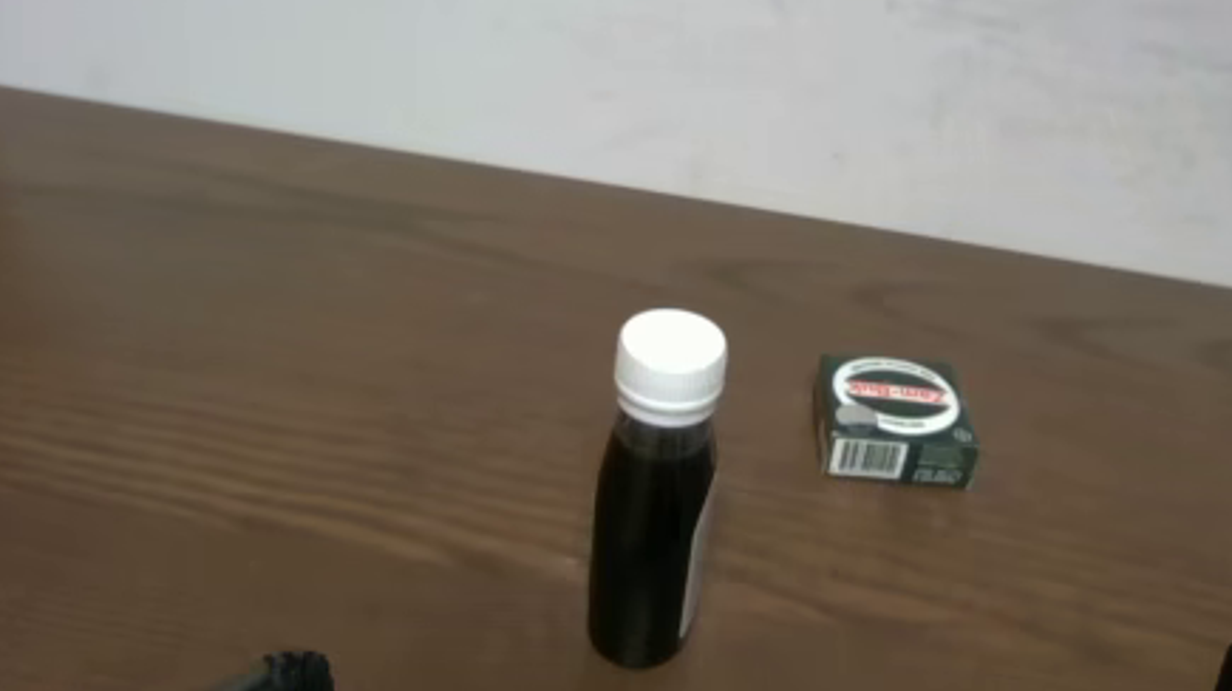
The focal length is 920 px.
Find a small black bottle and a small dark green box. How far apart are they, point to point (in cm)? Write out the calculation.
Small black bottle: at (655, 480), depth ≈ 25.8 cm
Small dark green box: at (896, 429), depth ≈ 38.0 cm
Gap in the image plane ≈ 8.6 cm
Depth gap = 38.0 - 25.8 = 12.2 cm
Straight-line distance = sqrt(gap in the image plane^2 + depth gap^2) = sqrt(8.6^2 + 12.2^2) = 14.9 cm
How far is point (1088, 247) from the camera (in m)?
0.61
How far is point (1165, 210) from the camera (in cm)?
59.1
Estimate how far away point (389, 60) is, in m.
0.58
